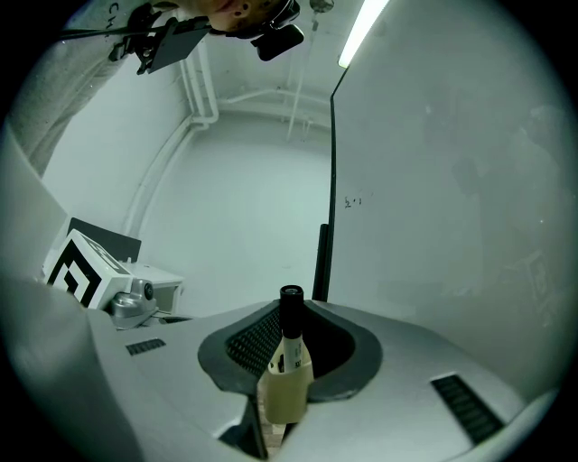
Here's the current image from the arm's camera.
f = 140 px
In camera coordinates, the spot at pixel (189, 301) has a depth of 118.8 cm.
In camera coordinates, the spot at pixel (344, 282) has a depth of 18.8 cm.
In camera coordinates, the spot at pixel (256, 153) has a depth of 176.0 cm.
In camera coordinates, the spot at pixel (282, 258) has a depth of 147.5 cm.
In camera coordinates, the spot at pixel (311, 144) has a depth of 197.4 cm.
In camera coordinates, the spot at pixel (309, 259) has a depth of 152.4 cm.
